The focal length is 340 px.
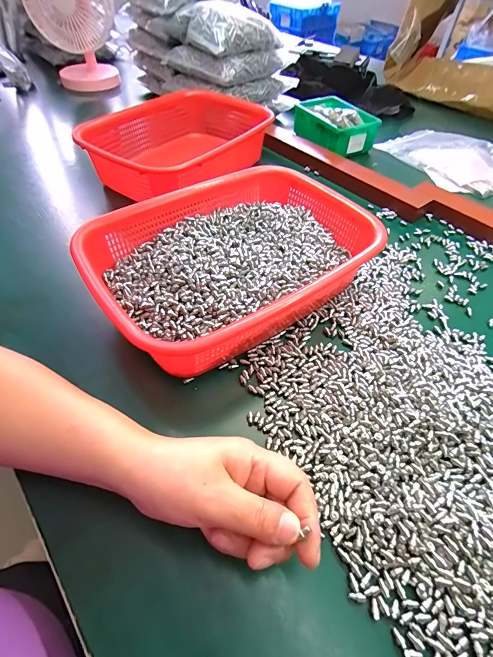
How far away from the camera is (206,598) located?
211 millimetres

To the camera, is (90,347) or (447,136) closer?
(90,347)

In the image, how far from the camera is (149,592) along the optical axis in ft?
0.694

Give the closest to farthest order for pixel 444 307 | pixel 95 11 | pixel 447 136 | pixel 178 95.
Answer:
pixel 444 307
pixel 178 95
pixel 447 136
pixel 95 11

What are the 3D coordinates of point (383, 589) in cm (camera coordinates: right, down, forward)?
(8.7, 16.6, 21.4)

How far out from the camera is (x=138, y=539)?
22.9 cm

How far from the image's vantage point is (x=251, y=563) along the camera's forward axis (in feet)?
0.618

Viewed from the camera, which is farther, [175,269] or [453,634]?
[175,269]

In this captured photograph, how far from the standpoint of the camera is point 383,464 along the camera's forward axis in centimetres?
25.9

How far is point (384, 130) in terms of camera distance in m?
0.775

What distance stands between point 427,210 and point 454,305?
0.186 meters

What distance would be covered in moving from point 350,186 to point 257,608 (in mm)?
570

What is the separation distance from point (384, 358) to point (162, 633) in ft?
0.887

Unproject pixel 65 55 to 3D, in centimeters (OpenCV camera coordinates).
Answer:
(-44.3, -67.0, 82.4)

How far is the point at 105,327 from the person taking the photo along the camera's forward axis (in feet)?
1.132

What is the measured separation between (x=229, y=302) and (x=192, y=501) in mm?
180

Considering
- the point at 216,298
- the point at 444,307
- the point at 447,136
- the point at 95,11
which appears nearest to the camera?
the point at 216,298

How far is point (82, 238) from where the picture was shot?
327 mm

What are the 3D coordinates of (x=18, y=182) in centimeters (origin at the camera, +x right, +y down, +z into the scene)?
(-35.1, -22.4, 51.7)

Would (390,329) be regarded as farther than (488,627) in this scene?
Yes

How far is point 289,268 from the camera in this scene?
35.0 centimetres

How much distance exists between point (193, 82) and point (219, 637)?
822mm

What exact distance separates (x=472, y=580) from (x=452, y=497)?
0.048 meters
